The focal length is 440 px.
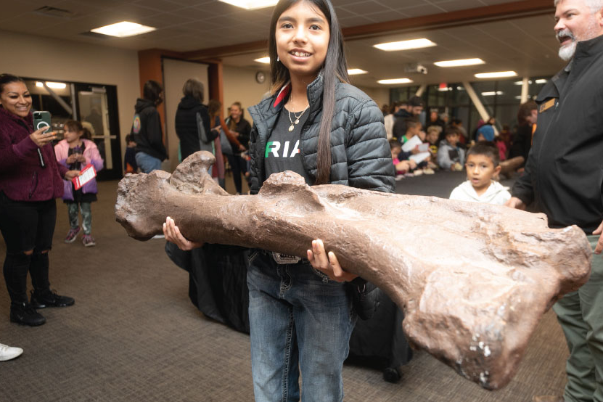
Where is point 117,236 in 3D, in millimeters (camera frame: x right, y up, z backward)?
(-2036, -398, -4929)

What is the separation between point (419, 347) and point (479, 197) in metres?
1.78

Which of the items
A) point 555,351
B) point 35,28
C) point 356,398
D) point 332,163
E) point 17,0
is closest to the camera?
point 332,163

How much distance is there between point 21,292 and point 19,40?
758 centimetres

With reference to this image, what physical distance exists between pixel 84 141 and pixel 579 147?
4314mm

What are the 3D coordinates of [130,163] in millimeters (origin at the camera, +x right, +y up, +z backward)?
(-2270, 497, -5874)

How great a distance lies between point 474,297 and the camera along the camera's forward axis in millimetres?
687

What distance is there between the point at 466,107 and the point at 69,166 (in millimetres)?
14618

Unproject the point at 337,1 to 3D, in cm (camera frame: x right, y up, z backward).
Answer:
(54, 295, -645)

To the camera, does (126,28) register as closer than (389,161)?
No

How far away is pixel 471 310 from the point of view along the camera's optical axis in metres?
0.67

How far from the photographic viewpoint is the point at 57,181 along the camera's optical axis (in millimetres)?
2798

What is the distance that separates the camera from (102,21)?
7561 millimetres

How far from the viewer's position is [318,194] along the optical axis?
3.40 feet

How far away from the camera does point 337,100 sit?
1.13m

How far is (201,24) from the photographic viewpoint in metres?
7.76

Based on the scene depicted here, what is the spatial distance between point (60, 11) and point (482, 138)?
7770mm

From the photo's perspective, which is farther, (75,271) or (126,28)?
(126,28)

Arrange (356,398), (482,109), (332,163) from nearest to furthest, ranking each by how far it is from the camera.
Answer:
1. (332,163)
2. (356,398)
3. (482,109)

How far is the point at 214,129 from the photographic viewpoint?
4.82m

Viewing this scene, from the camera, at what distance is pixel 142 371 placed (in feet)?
7.18

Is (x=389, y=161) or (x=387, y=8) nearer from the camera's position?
(x=389, y=161)

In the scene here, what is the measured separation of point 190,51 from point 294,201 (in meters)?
10.0
